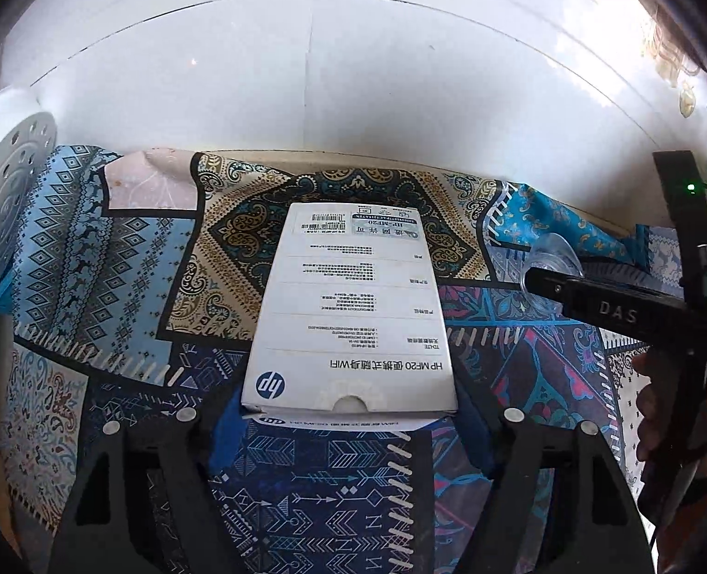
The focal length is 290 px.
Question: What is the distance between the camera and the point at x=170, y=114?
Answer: 13.1 centimeters

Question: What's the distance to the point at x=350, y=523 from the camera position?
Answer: 10.2 centimeters

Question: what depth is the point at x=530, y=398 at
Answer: 14.9 centimeters

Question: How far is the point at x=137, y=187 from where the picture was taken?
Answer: 14.7 centimeters

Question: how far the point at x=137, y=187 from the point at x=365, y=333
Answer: 18.4 centimeters

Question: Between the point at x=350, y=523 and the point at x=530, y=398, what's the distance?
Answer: 13.2 centimeters

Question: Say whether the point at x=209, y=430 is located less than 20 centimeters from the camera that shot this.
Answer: yep

